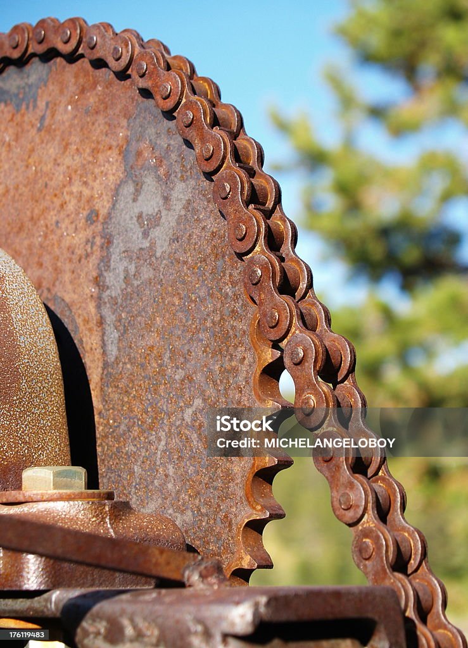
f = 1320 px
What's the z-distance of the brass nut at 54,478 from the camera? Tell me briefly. Around 534 mm.
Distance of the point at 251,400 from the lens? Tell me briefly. The camera is 561 mm from the point at 251,400.
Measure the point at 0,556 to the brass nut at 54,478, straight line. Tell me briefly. Approximately 46 mm.
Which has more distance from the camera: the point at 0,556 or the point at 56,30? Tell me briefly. The point at 56,30 is further.
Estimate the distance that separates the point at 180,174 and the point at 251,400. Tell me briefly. I'd say 118 mm.
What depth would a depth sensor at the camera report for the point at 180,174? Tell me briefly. Looks like 612 mm.
